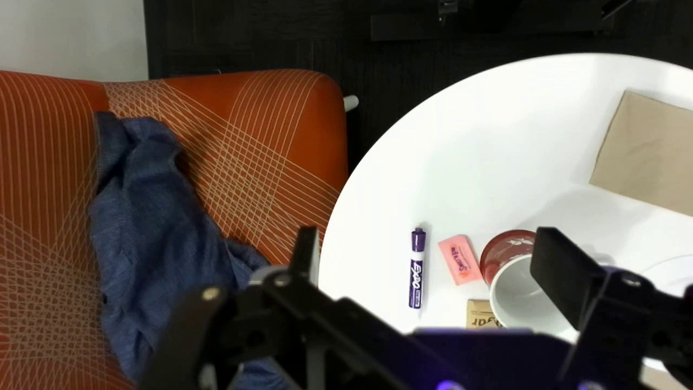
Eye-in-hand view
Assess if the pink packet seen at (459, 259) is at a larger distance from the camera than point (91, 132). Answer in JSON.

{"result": false}

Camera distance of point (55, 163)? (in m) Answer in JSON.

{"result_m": 0.722}

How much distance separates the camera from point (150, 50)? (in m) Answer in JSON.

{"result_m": 1.202}

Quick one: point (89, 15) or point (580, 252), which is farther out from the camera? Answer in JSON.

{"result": "point (89, 15)"}

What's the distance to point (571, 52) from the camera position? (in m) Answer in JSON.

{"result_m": 1.053}

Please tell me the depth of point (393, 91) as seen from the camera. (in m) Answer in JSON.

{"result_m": 1.164}

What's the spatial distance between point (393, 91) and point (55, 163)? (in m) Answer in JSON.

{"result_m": 0.834}

